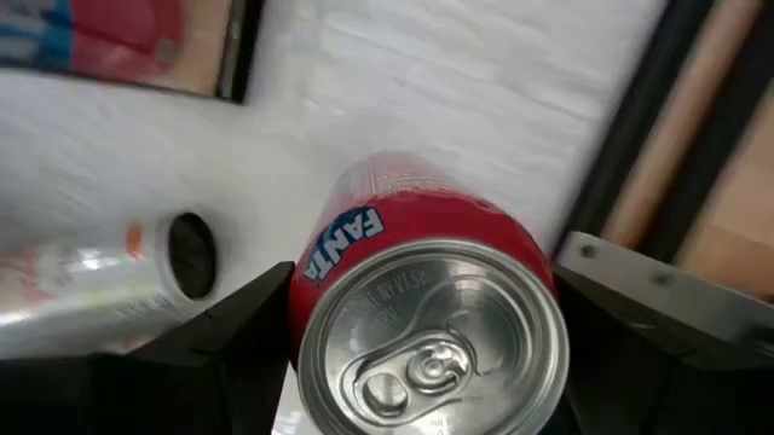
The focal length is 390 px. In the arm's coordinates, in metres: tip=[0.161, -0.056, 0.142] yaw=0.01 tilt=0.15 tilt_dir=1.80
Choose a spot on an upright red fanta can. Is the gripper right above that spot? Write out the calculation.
Upright red fanta can: at (426, 325)
Where the gripper would land: (424, 284)
Error right in the image: about -0.002 m
Error up in the image: about 0.005 m (as if seen from straight overhead; perspective puts the point's pixel below the landing spot)
Image right, in the arm's axes = (cos(yaw), sin(yaw)) = (cos(0.01), sin(0.01)) = (1.000, 0.010)
Image up, in the arm's axes = (-sin(yaw), cos(yaw)) = (-0.010, 1.000)
Move = error right * image right + error up * image up = -0.002 * (1.000, 0.010) + 0.005 * (-0.010, 1.000) = (-0.002, 0.005) m
Target = tip + move = (0.161, -0.056) + (-0.002, 0.005) = (0.159, -0.051) m
Length of the move = sqrt((-0.002)^2 + 0.005^2) = 0.005 m
Lined up (within 0.02 m)? 0.005 < 0.02, so yes
